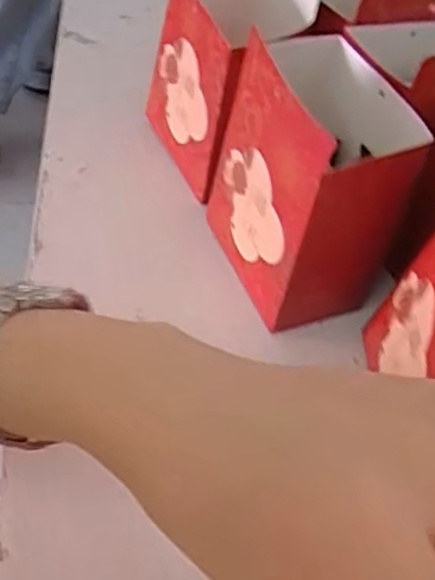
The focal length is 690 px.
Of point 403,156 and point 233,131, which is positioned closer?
point 403,156

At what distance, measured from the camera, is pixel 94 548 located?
0.33 meters

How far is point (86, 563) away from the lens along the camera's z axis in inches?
12.69

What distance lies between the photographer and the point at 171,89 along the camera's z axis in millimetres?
459

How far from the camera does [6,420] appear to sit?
243mm

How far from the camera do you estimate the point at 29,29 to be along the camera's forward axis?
1.27 m

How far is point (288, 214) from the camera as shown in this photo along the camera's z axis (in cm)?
35.6

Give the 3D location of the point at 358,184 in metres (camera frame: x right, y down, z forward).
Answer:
(0.068, -0.051, 0.338)

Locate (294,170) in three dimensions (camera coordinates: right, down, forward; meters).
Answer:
(0.037, -0.058, 0.336)

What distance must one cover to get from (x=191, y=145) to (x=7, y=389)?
0.859 ft

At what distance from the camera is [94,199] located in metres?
0.48

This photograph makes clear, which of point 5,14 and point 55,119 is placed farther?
point 5,14

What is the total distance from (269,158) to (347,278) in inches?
3.50

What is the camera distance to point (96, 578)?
319mm

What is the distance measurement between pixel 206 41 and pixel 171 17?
4.5cm

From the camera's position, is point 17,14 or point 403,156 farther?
point 17,14

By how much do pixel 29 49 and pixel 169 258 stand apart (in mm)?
985

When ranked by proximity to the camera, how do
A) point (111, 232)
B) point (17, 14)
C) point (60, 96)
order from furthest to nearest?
1. point (17, 14)
2. point (60, 96)
3. point (111, 232)

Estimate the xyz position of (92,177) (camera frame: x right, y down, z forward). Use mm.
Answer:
(-88, -79, 481)

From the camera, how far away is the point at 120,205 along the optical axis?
1.574 feet

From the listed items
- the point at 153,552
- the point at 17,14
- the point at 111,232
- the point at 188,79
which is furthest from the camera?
the point at 17,14

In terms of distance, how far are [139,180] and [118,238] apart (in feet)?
0.14

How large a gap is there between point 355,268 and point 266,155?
0.288 ft
